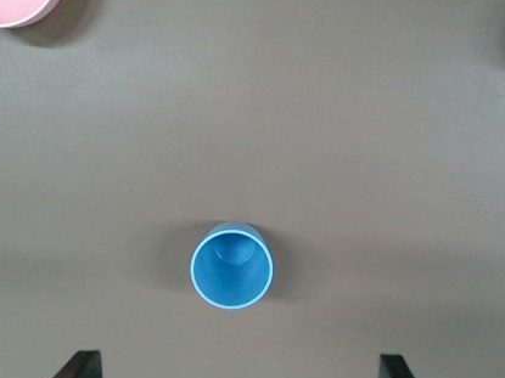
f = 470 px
Q1. What lateral correction lines the TCP up with the mid blue cup located at (233, 259), in inches?
A1. 1.4 inches to the left to line up with the mid blue cup located at (233, 259).

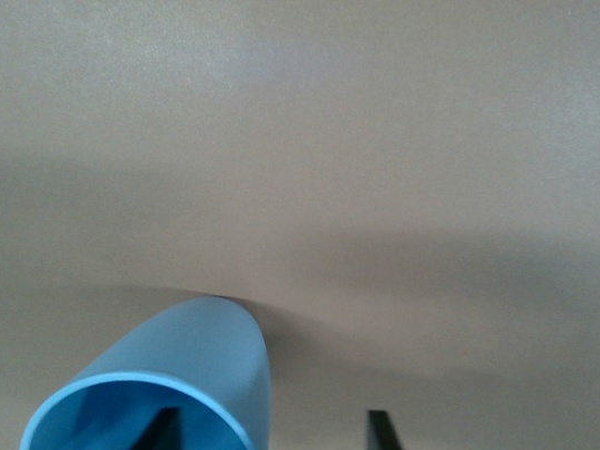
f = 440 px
Q2. What lateral correction lines the TCP up with the paler grey-blue cup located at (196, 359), in inches?
A2. 1.0 inches to the left to line up with the paler grey-blue cup.

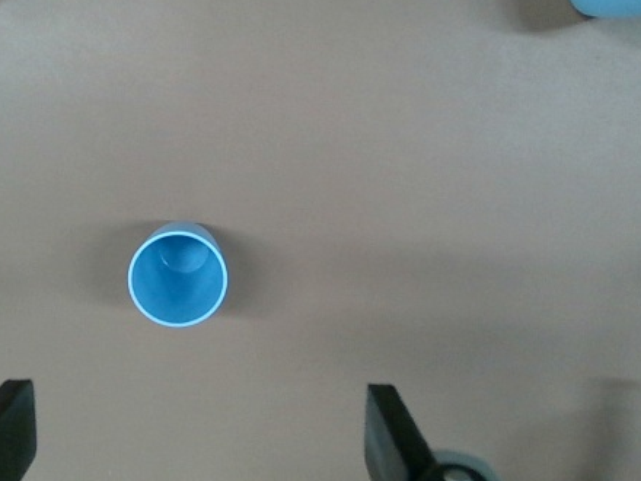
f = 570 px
Q3. What lateral correction lines the TCP up with the mid blue cup located at (178, 277), in inches?
A3. 1.8 inches to the left to line up with the mid blue cup located at (178, 277).

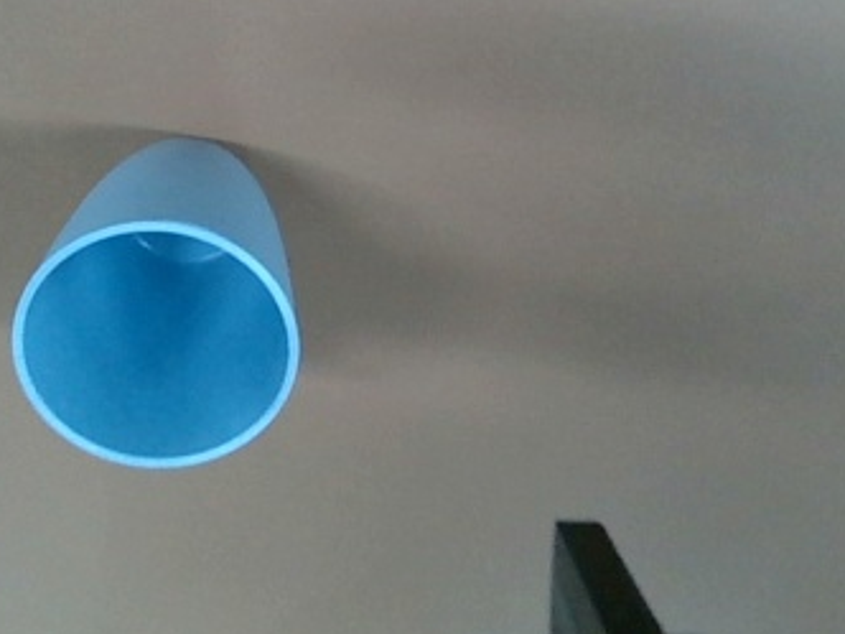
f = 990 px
Q4. What lateral correction lines the TCP up with the mid blue cup, in inches?
A4. 1.8 inches to the left to line up with the mid blue cup.

